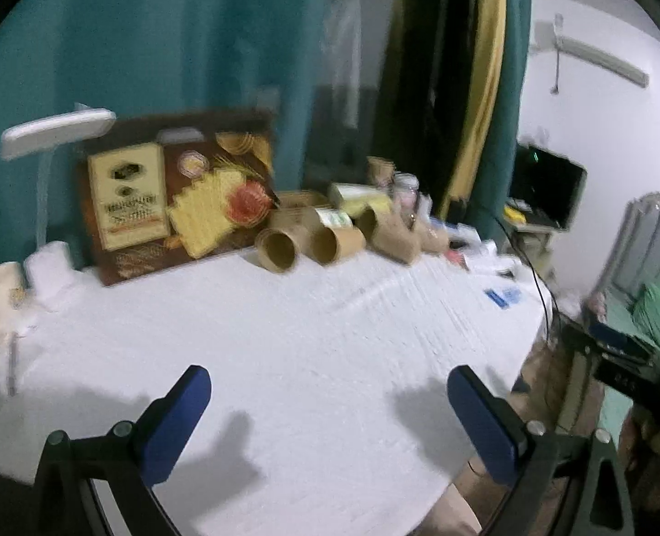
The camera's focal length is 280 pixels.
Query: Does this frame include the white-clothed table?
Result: Yes
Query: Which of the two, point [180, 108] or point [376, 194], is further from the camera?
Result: point [376, 194]
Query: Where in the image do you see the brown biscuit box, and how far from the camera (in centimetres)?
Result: [176, 194], 38.6 cm
